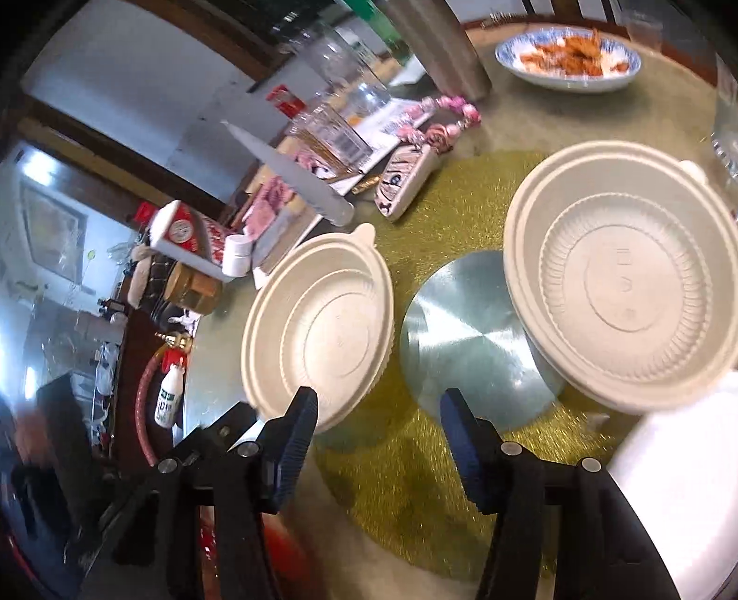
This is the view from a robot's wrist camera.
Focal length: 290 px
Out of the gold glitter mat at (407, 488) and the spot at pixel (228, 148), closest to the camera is the gold glitter mat at (407, 488).
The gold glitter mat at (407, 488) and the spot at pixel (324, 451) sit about 8.0 cm from each other.
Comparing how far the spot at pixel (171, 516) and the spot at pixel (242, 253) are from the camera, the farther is the spot at pixel (242, 253).
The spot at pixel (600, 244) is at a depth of 13.6 cm.
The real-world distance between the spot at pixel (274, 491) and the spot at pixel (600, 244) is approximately 20.5 cm.
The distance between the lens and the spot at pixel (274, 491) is 6.0 cm.
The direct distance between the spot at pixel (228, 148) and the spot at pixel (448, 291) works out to 174.4 cm.
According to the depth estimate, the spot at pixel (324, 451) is 21.3 cm from the camera.
